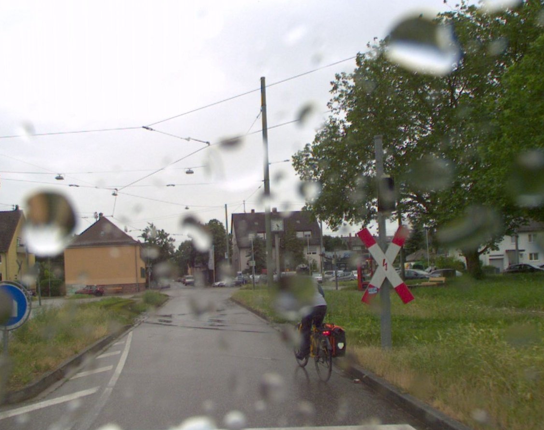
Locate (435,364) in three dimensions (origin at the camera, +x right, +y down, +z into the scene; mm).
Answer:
(1898, 1790, 5802)

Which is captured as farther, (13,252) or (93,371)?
(13,252)

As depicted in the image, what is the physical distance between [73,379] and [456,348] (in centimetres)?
499

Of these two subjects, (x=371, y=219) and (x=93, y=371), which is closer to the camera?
(x=93, y=371)

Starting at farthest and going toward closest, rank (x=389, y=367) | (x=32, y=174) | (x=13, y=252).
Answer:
1. (x=13, y=252)
2. (x=389, y=367)
3. (x=32, y=174)

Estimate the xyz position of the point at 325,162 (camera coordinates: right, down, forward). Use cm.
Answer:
(79, -79, 798)

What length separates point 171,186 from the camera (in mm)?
21860

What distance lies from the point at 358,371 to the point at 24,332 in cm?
770

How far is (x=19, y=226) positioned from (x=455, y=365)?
245ft

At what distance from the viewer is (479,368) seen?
18.3 ft

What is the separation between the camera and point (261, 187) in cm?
2622

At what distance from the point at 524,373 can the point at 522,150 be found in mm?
17521

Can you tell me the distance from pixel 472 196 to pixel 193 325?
1861 centimetres

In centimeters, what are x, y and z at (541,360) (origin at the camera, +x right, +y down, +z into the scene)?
(272, 151, 520)

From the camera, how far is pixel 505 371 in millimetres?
5285

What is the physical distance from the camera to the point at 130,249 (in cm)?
6274

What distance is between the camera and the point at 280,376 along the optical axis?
680 cm

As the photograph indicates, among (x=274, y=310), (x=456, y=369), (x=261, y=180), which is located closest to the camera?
(x=456, y=369)

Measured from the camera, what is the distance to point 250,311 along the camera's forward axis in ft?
65.7

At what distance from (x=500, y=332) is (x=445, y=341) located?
2028mm

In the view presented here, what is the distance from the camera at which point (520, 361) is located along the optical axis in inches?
212

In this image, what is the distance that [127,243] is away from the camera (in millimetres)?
62532
